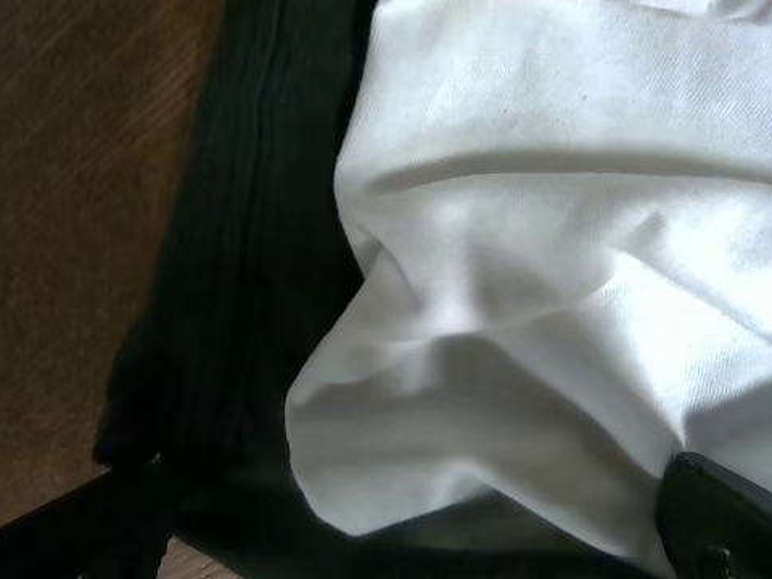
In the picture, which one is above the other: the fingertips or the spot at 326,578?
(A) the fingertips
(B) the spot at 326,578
(A)
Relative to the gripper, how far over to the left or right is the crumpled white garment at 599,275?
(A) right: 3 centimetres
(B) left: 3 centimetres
(A)
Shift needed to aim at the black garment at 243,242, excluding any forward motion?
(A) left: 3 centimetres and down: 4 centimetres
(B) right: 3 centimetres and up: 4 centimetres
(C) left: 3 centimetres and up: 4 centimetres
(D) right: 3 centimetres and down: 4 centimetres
(C)
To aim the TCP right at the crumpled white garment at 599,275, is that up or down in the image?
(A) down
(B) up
(B)
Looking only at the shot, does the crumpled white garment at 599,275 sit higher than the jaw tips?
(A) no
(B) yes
(B)
